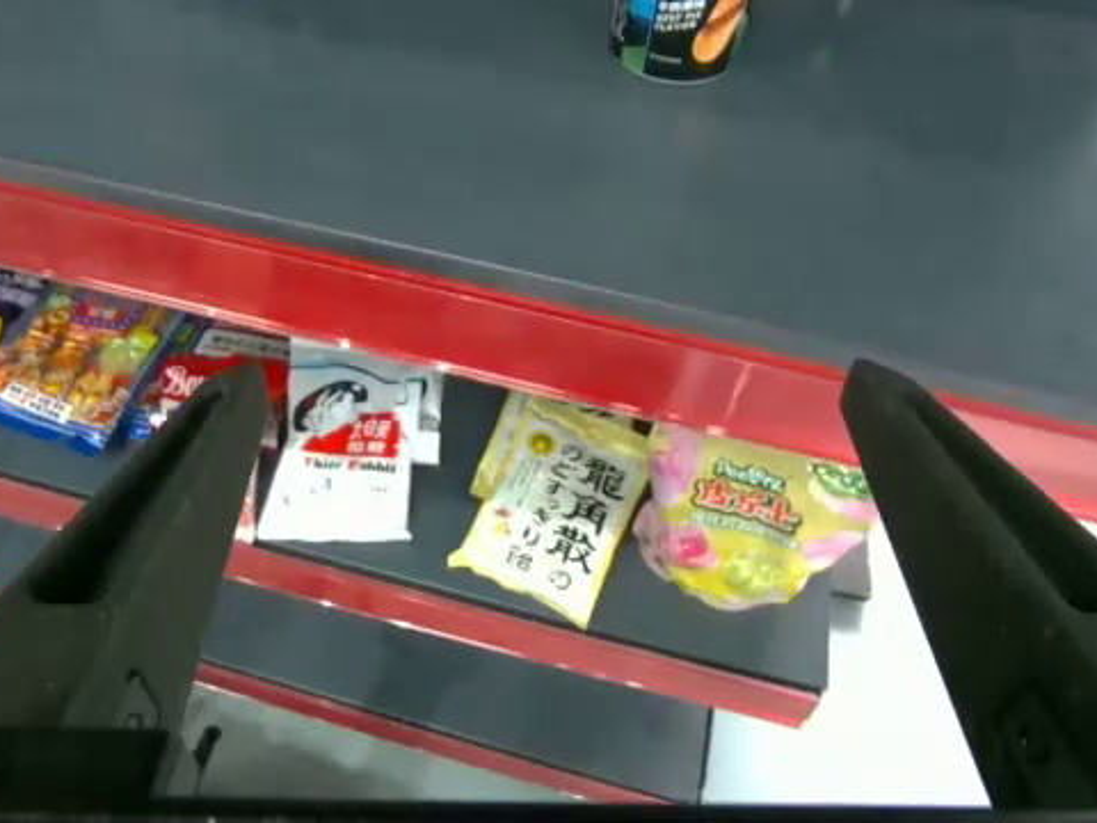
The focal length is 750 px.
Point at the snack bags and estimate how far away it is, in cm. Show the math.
Location: (556, 515)
Endpoints: (479, 471), (624, 531)
Size in the image = √((624 - 479)² + (531 - 471)²) = 157 px
Real size ≈ 14.5 cm
Distance = focal length · real size / size in the image = 750 · 14.5 / 157 = 69.3 cm
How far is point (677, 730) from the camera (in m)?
0.99
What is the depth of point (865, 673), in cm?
112.5
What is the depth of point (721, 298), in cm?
29.3
